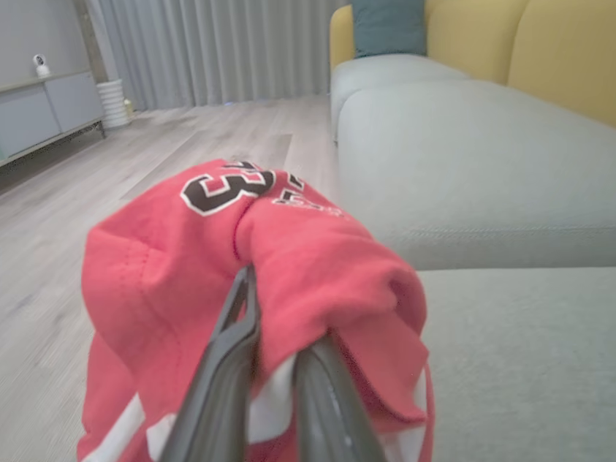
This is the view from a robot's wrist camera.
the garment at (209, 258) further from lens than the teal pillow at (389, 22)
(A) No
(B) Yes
A
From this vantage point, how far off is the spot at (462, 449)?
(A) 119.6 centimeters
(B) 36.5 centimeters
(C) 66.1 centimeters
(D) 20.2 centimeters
D
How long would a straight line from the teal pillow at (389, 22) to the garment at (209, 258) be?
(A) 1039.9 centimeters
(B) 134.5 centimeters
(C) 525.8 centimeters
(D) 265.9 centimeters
D
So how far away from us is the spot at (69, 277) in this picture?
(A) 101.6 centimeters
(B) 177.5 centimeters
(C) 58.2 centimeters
A
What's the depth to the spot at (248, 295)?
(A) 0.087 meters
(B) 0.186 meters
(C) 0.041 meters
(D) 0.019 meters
A
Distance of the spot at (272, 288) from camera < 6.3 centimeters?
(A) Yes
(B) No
B
